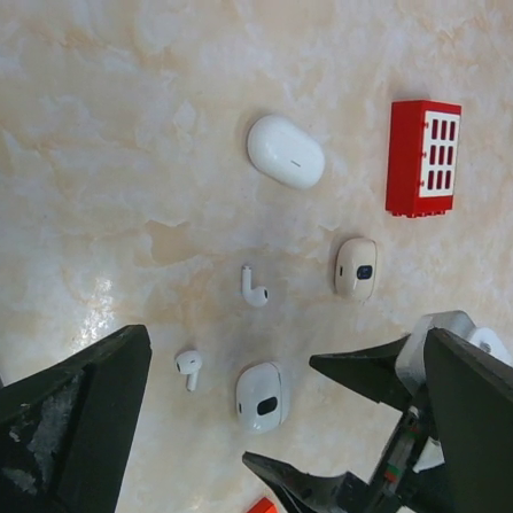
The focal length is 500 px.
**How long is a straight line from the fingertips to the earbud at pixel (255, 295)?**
21.6 cm.

